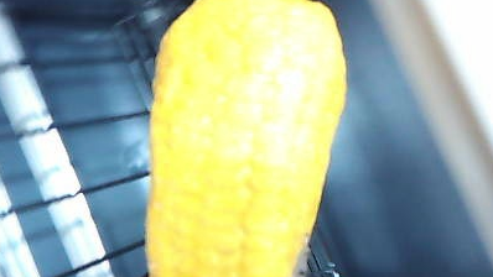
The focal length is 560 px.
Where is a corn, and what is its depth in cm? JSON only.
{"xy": [250, 83], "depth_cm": 9.7}
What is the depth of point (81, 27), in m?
0.284
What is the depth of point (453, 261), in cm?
35.4
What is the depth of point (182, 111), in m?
0.102
